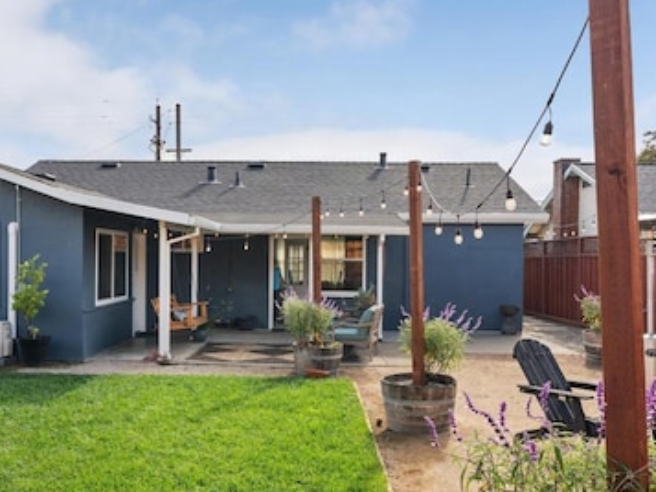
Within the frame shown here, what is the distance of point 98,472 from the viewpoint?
4.53 metres

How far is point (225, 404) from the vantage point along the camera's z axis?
22.0 feet

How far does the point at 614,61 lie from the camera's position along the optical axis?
2.19 meters

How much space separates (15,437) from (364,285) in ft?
30.7

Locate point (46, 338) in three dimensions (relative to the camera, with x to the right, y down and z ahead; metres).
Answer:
(-4.31, 1.42, 9.10)

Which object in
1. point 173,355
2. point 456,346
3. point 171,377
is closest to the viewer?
point 456,346

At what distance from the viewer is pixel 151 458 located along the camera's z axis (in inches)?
193

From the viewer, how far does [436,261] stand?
47.8 feet

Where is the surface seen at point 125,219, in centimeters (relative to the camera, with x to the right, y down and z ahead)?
(-394, -51, 1167)

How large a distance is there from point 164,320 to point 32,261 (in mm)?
2147

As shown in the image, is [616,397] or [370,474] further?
[370,474]

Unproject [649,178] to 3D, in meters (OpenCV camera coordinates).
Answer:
(10.45, -2.17, 20.34)

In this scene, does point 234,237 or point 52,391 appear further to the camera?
point 234,237

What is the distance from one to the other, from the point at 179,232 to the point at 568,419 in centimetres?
998

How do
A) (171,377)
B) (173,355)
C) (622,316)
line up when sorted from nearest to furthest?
1. (622,316)
2. (171,377)
3. (173,355)

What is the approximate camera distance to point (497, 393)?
803 cm

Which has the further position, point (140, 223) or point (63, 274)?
point (140, 223)

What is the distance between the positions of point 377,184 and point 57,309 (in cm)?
964

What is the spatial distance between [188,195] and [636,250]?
14930mm

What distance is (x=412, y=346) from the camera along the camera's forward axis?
5.98 metres

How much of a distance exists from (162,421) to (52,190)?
4702mm

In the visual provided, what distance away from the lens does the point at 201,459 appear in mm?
4866

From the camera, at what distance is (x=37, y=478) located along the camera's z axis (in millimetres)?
4416
